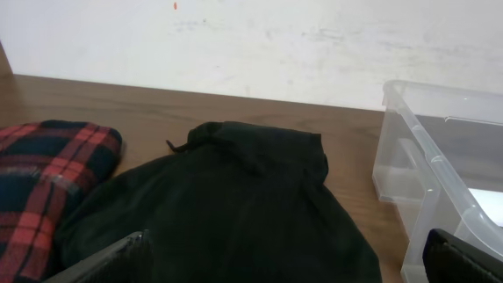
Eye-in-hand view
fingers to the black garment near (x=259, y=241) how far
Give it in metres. About 0.168 metres straight-line.
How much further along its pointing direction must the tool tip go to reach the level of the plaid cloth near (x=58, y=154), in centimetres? Around 21.0 centimetres to go.
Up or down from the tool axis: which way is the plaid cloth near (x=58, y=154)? For pointing at the plaid cloth near (x=58, y=154), the required vertical shift in the gripper's frame is down.
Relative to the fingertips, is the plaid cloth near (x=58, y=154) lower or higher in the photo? In the photo, the plaid cloth near (x=58, y=154) appears higher than the fingertips.
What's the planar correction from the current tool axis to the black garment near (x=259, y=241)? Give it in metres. You'd move 0.020 metres to the left and 0.117 metres down.
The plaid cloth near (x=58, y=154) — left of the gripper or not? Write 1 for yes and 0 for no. 1
